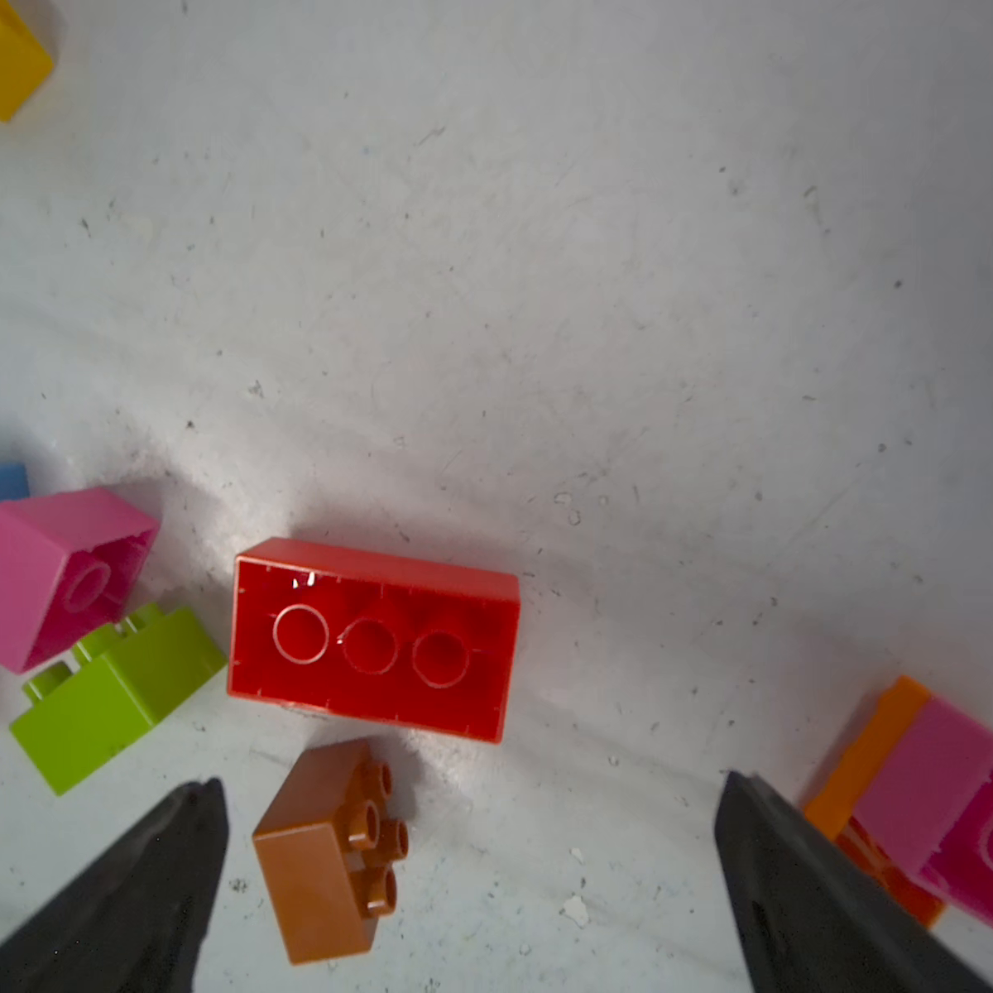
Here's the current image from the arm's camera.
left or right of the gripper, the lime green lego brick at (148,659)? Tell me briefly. Looks like left.
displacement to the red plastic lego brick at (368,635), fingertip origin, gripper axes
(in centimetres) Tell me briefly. You'd move 2.3 cm left, 0.4 cm up and 3.8 cm forward.
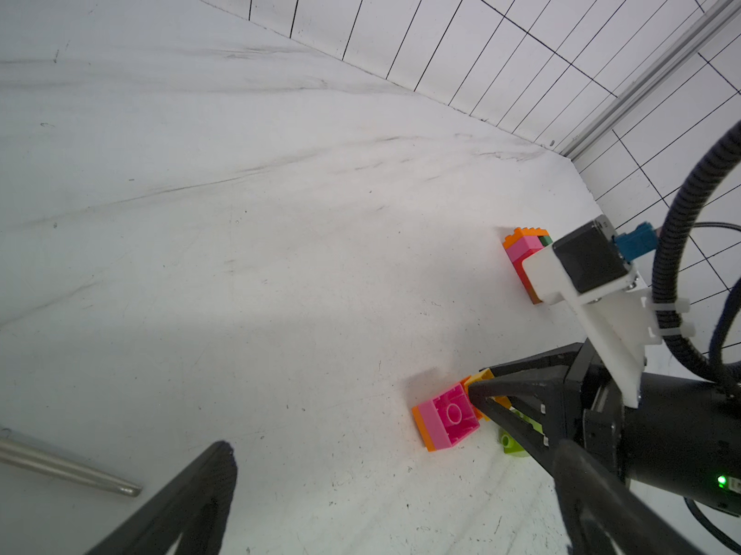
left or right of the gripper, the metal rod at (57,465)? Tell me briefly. Looks like left.
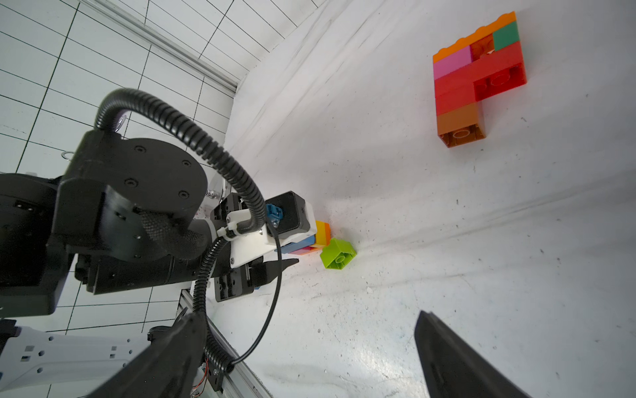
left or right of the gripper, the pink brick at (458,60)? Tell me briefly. Looks like right.
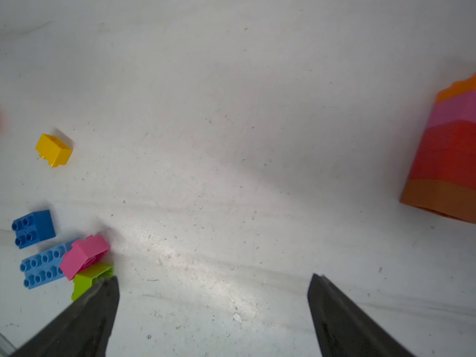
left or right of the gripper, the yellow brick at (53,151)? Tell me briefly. Looks like left.
